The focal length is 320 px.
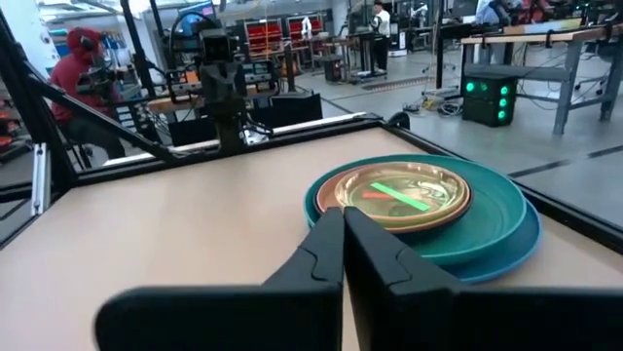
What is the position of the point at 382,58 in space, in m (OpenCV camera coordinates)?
(1.138, -1.911, 5.100)

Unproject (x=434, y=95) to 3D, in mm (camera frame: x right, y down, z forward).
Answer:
(1609, -1065, 4130)

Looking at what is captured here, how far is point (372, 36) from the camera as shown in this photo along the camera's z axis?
4917 millimetres

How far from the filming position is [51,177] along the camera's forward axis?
0.622 metres

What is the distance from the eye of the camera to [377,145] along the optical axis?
667 millimetres

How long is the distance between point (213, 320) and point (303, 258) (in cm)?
3.6

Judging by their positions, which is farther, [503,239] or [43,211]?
[43,211]

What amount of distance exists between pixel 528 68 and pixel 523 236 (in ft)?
11.703

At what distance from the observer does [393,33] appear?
5.159 meters

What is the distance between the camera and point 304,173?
585 millimetres

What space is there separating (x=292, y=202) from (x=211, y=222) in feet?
0.400

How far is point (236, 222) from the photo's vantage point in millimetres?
452

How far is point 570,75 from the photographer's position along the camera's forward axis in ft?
9.167

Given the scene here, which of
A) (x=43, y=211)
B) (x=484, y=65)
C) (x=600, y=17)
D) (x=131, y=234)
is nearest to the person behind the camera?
(x=131, y=234)

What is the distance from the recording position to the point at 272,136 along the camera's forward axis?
783 mm

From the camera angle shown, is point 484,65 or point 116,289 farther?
point 484,65

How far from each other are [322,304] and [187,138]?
1478 millimetres
